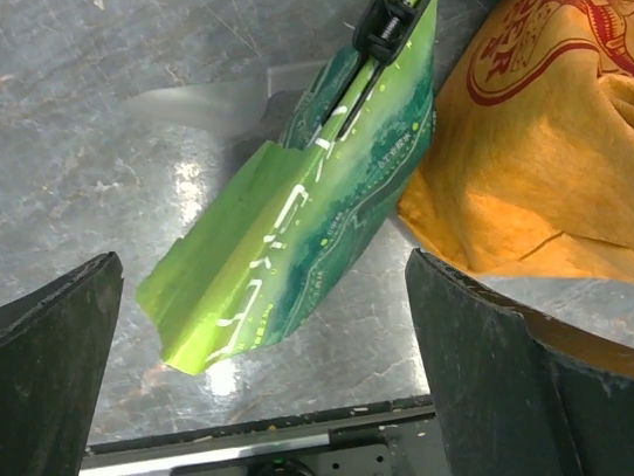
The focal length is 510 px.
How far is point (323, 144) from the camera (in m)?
0.23
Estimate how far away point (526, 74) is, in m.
0.26
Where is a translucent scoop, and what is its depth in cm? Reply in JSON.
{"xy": [219, 108], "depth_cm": 42.2}
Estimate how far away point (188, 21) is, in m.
0.41
